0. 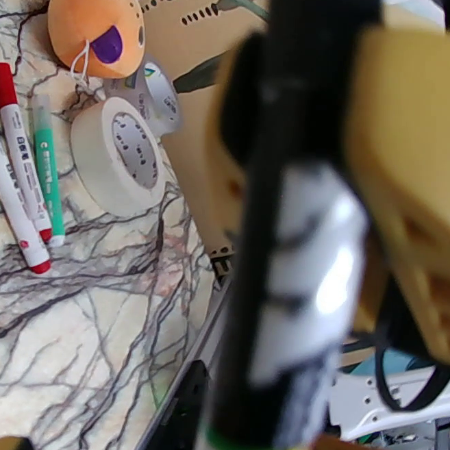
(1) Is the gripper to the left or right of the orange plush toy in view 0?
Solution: right
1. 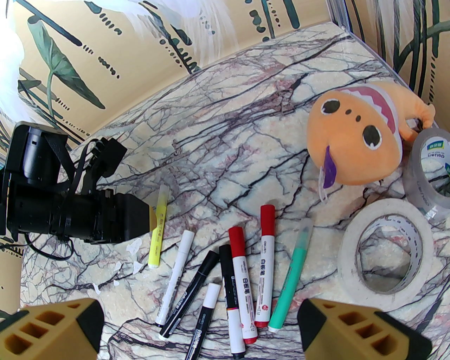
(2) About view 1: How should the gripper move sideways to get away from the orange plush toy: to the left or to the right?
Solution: left
